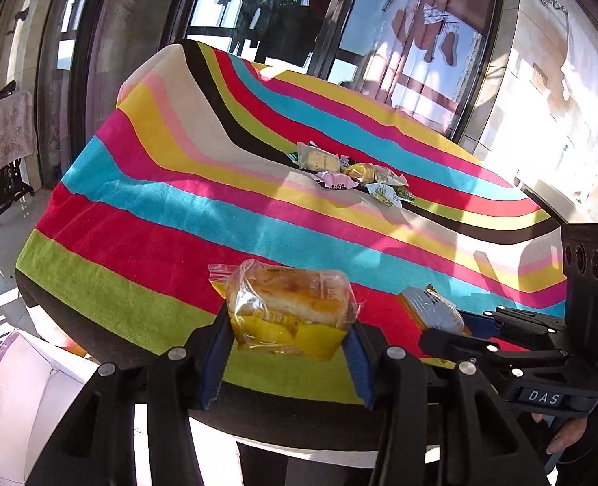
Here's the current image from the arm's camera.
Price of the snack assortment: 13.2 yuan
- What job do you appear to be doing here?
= Picking up and moving wrapped snacks
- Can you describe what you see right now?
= A black gripper holds a clear and yellow wrapped snack in front of a surface covered with a colourful striped cloth, where more small wrapped items lie, while another gripper holds a packet at the right.
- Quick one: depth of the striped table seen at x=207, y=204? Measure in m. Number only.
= 0.244
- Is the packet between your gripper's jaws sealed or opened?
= The packet looks sealed, with the food still inside its wrapper.
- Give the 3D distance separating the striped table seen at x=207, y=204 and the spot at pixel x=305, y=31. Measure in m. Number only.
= 0.800
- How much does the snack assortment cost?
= 13.2 yuan
